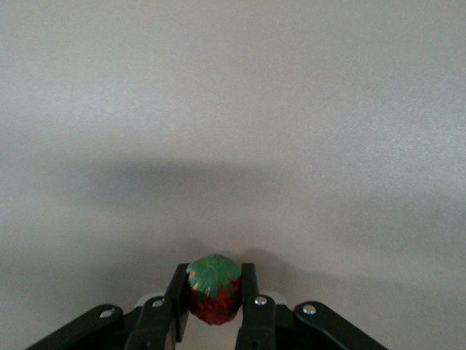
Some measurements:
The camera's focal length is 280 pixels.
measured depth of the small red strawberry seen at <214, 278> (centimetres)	13.7
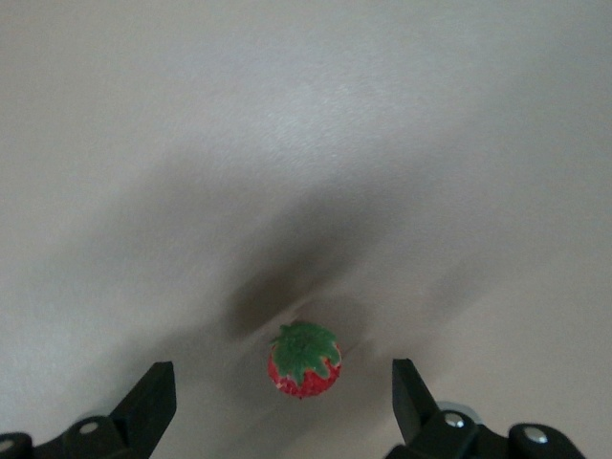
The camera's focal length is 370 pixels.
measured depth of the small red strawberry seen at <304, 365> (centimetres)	16.0
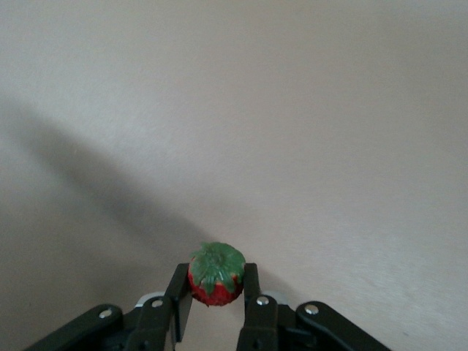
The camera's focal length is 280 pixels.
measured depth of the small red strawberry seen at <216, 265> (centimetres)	14.8
